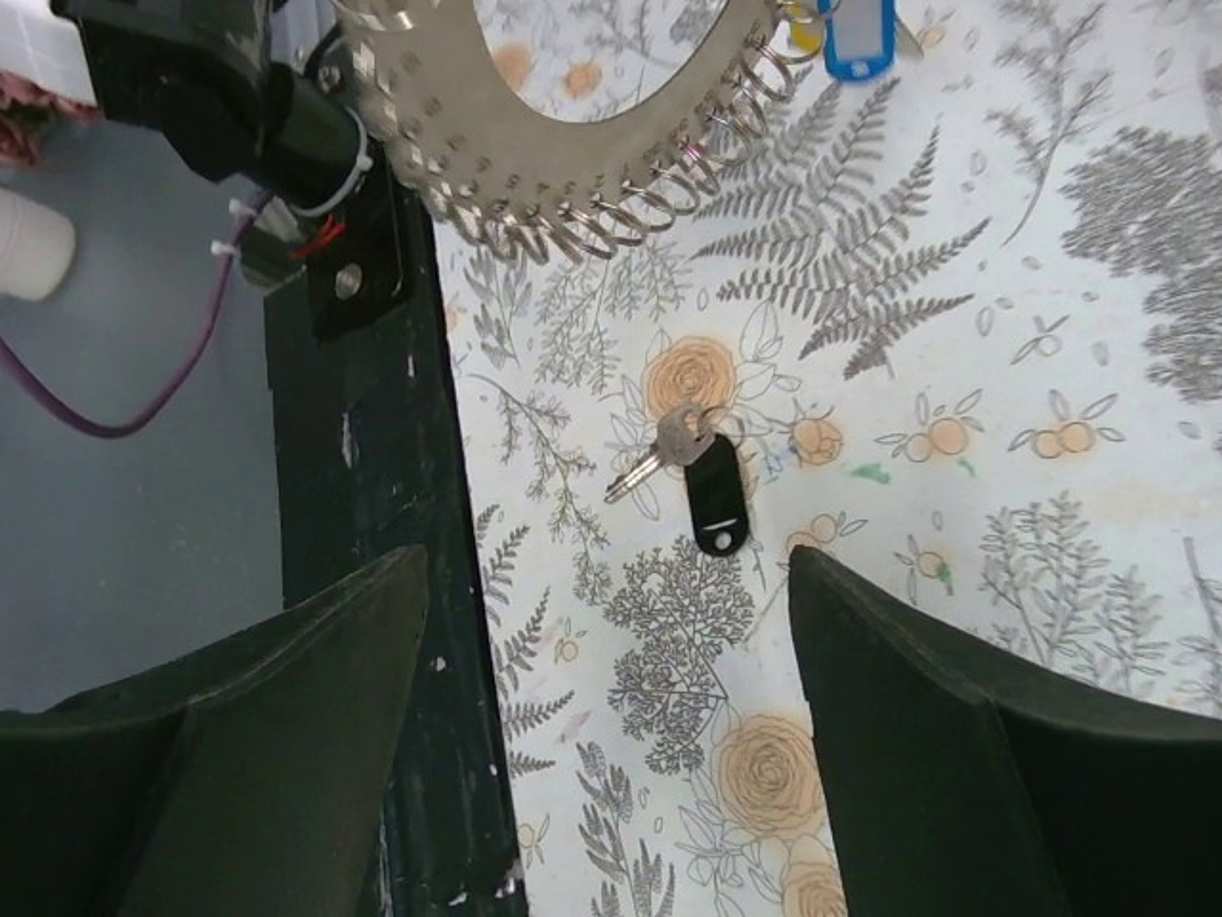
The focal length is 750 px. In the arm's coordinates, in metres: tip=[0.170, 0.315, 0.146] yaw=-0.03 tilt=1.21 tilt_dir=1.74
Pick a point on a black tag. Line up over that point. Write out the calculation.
Black tag: pixel (715, 482)
Spot straight below the gripper: (790, 615)
Error right in the image ≈ -0.024 m
Error up in the image ≈ 0.050 m
Image right, in the arm's axes = (cos(yaw), sin(yaw)) = (cos(-0.03), sin(-0.03)) = (1.000, -0.030)
Image up, in the arm's axes = (-sin(yaw), cos(yaw)) = (0.030, 1.000)
Move = error right × image right + error up × image up = -0.024 × (1.000, -0.030) + 0.050 × (0.030, 1.000) = (-0.022, 0.051) m
Goal = tip + move = (0.170, 0.315) + (-0.022, 0.051) = (0.148, 0.366) m
Length of the move = √((-0.022)² + 0.051²) = 0.056 m
Lined up before moving (within 0.02 m)? 0.056 ≥ 0.02, so no
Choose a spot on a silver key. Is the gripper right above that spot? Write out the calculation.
Silver key: pixel (676, 447)
Spot straight below the gripper: (790, 615)
Error right in the image ≈ -0.038 m
Error up in the image ≈ 0.066 m
Image right, in the arm's axes = (cos(yaw), sin(yaw)) = (cos(-0.03), sin(-0.03)) = (1.000, -0.030)
Image up, in the arm's axes = (-sin(yaw), cos(yaw)) = (0.030, 1.000)
Move = error right × image right + error up × image up = -0.038 × (1.000, -0.030) + 0.066 × (0.030, 1.000) = (-0.036, 0.067) m
Goal = tip + move = (0.170, 0.315) + (-0.036, 0.067) = (0.134, 0.382) m
Length of the move = √((-0.036)² + 0.067²) = 0.076 m
Lined up (within 0.02 m)? 0.076 ≥ 0.02, so no
